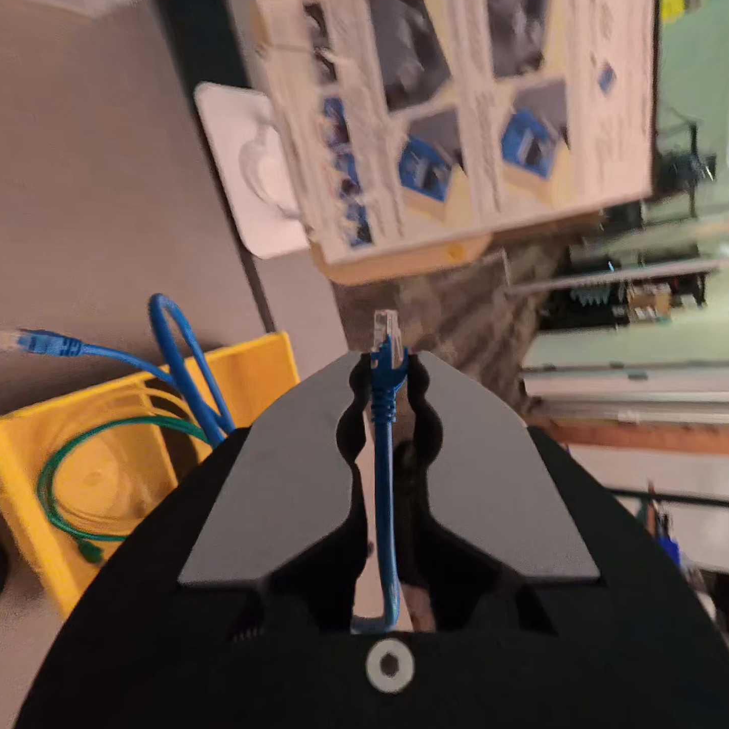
Relative to the camera, is the spot at [6, 644] nearer than the spot at [270, 440]?
No
Check: the bin located at [14, 463] nearer than 200 mm to camera?
No
What's the depth of the spot at [621, 474] in this frame, in millimetres? Roughly is fine.
4607 mm
Distance from camera to the spot at [405, 315] minus distance to the spot at [613, 29]: what is it, in millimetres? Roughly is fine.
1963 mm
Find the depth of the spot at [343, 230]. Measure in millimetres. Roughly is fine.
528 mm
distance camera the spot at [177, 243]
Measure in millimetres. Roughly is fine.
538 mm
